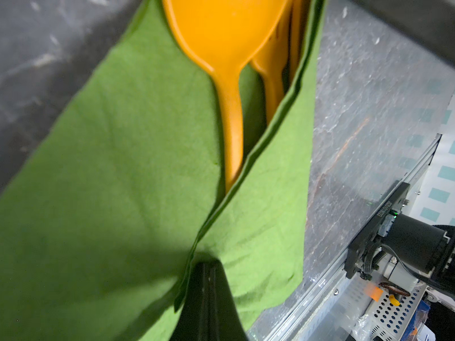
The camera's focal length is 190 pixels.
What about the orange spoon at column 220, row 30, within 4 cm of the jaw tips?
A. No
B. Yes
A
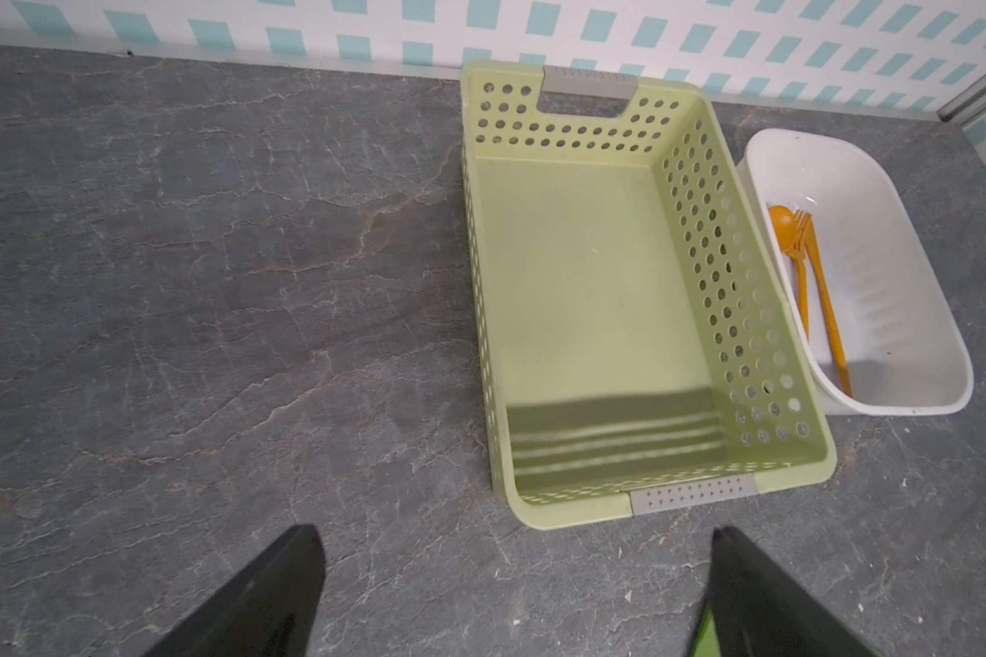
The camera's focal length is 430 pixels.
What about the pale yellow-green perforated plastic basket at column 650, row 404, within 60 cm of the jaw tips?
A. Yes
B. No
A
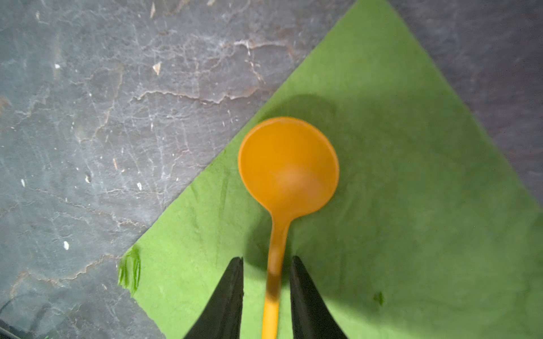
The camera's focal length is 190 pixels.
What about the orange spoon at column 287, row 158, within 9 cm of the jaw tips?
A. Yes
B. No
A
